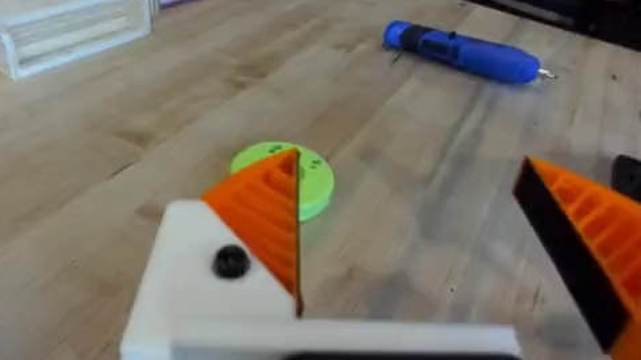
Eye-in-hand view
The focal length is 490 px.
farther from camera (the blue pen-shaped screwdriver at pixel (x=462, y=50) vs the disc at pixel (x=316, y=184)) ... The blue pen-shaped screwdriver
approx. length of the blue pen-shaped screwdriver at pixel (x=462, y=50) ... 9.5 inches
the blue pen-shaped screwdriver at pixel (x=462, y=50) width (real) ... 1.8 inches
